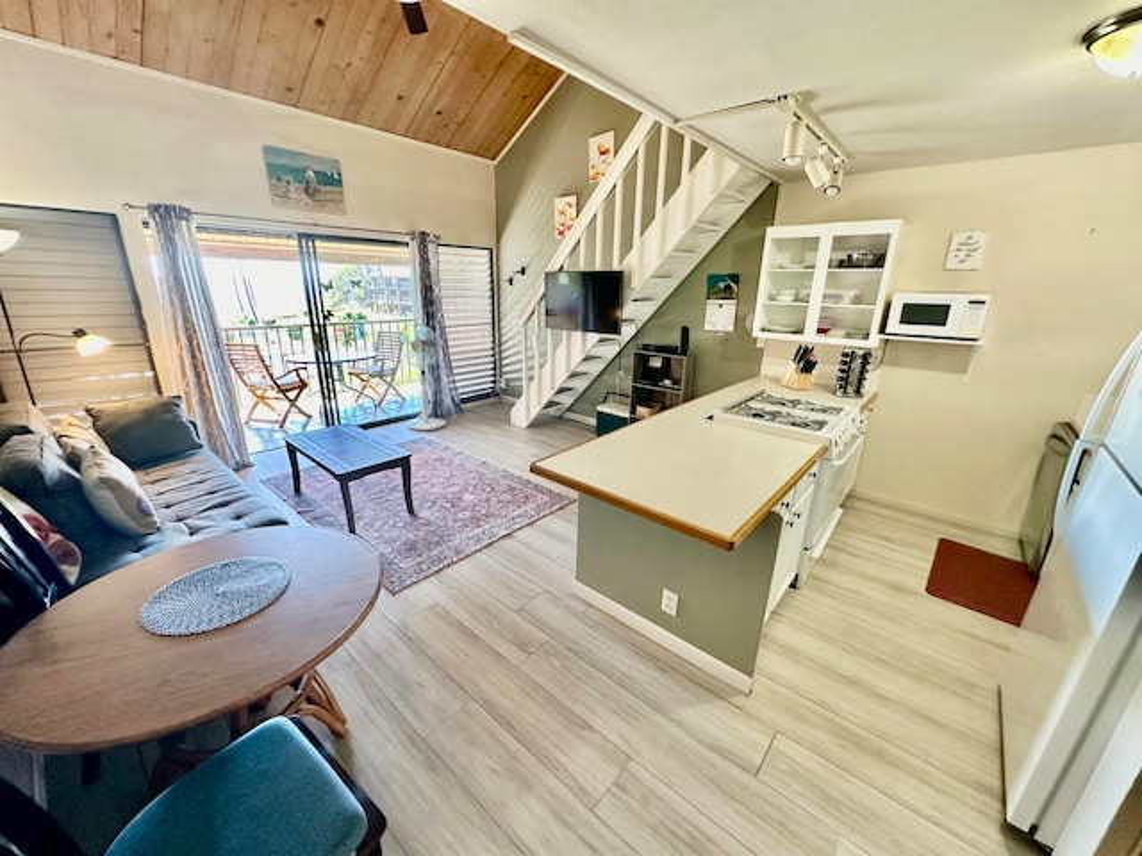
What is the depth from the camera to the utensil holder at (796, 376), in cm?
299.4
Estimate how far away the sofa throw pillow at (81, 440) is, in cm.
231.2
